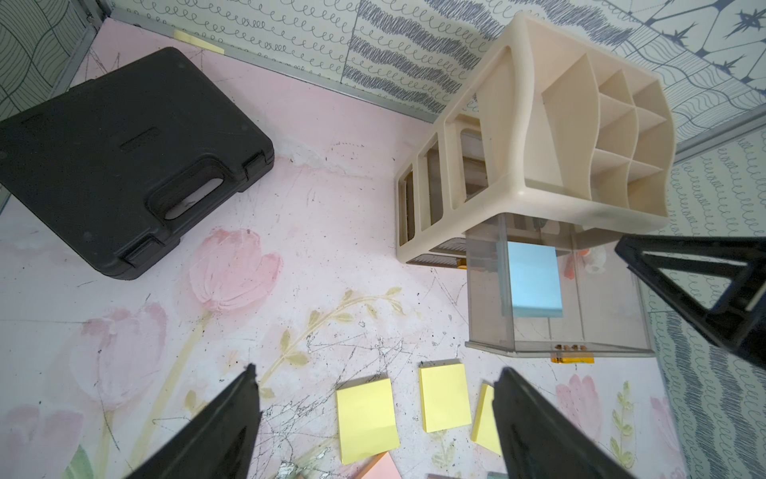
[INFO] horizontal and vertical TCP correction for the flat black case located at [123, 157]: Left 28.3 cm, up 2.4 cm
[INFO] hand lateral shift for the blue sticky notes located at [534, 282]: Right 17.4 cm
